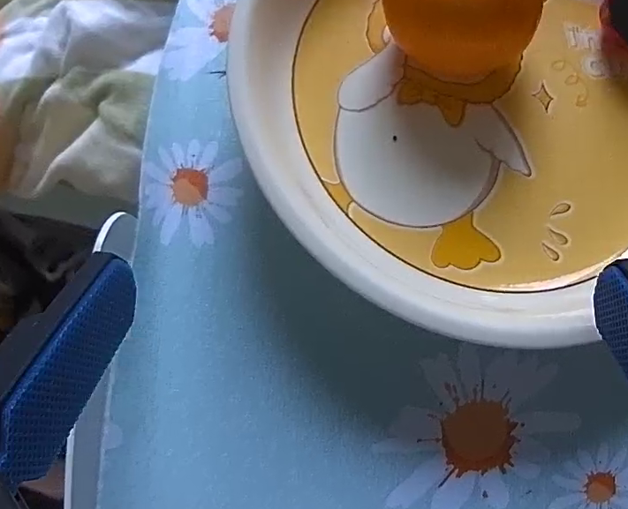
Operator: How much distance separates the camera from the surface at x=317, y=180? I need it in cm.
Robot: 18.2
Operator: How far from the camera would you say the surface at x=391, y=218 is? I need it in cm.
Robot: 18.2
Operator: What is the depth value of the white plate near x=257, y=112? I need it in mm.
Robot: 162
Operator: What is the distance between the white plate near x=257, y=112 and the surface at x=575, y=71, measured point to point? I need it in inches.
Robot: 5.0
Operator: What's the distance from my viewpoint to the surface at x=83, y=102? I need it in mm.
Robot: 402
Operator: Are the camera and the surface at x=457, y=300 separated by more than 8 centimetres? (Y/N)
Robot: Y.
